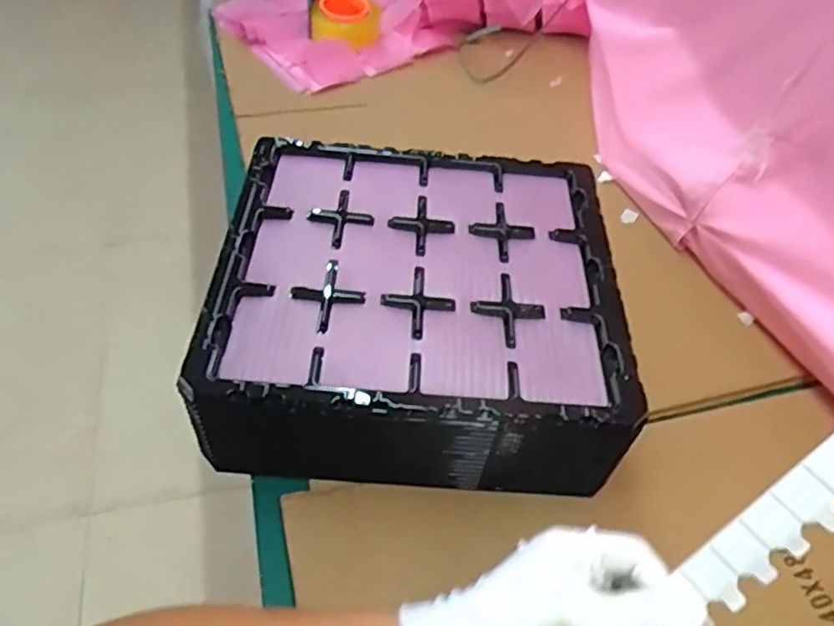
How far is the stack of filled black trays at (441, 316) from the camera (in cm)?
65.5
